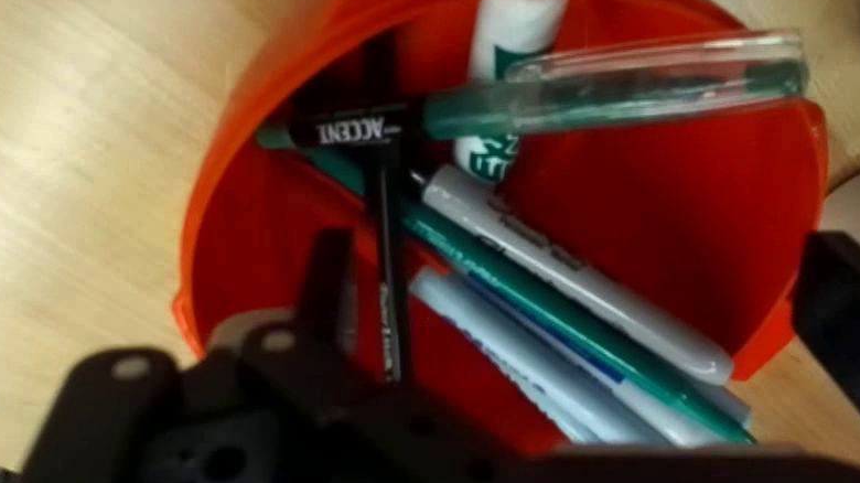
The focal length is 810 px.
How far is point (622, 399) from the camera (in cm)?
18.4
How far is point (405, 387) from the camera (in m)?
0.097
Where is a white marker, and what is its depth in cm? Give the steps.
Location: (460, 196)
Endpoints: (420, 172), (730, 374)
Apparent size = √((730 − 420)² + (374 − 172)²) = 370 px
Actual size ≈ 8.6 cm
Depth = focal length × actual size / apparent size = 810 × 8.6 / 370 = 18.8 cm
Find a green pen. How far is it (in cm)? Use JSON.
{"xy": [470, 254], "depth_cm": 19.2}
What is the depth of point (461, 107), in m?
0.174
